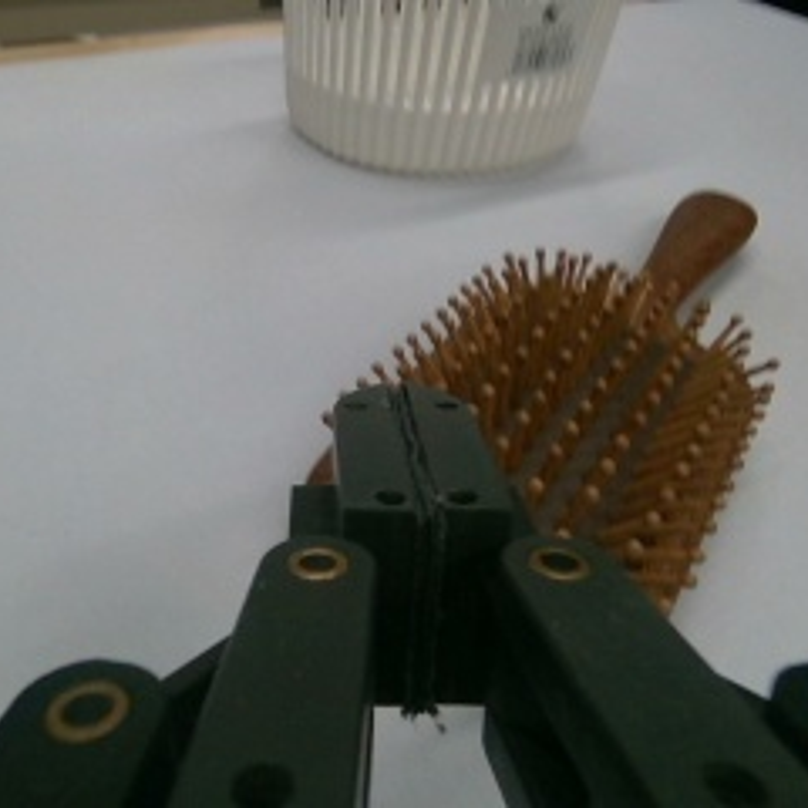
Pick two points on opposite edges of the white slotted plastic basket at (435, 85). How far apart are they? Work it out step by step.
True size ≈ 13.7 cm
Opposite edges: (287, 87), (594, 87)
Size in the image = 594 − 287 = 307 px
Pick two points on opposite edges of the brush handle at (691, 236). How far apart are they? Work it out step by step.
True size ≈ 2.6 cm
Opposite edges: (670, 216), (718, 263)
Size in the image = √((718 − 670)² + (263 − 216)²) = 67 px
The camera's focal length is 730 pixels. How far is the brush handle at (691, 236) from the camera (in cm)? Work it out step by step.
Distance = focal length × true size ÷ size in the image = 730 × 2.6 ÷ 67 = 28.3 cm
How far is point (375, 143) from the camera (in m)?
0.314
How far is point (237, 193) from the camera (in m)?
0.304
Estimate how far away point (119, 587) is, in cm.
16.1
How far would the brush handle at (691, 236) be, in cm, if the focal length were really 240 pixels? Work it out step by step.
Distance = focal length × true size ÷ size in the image = 240 × 2.6 ÷ 67 = 9.3 cm
